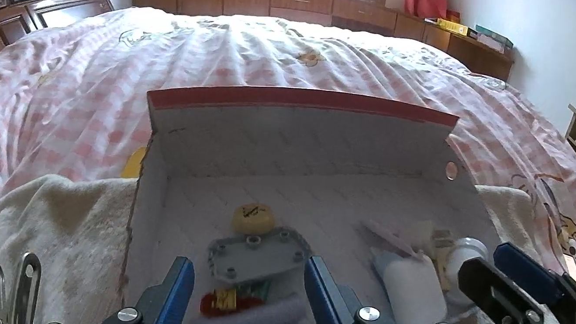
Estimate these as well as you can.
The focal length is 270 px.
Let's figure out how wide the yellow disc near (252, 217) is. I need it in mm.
30 mm wide.
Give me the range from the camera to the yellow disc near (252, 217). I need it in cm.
Somewhere near 19.3 cm.
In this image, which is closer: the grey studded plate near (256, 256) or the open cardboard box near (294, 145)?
The grey studded plate is the nearer one.
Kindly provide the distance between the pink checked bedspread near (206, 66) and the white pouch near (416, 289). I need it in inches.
Looks like 15.7 in.
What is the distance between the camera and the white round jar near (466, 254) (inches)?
About 6.2 in from the camera.
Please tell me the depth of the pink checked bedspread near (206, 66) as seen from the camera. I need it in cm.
About 38.7 cm.
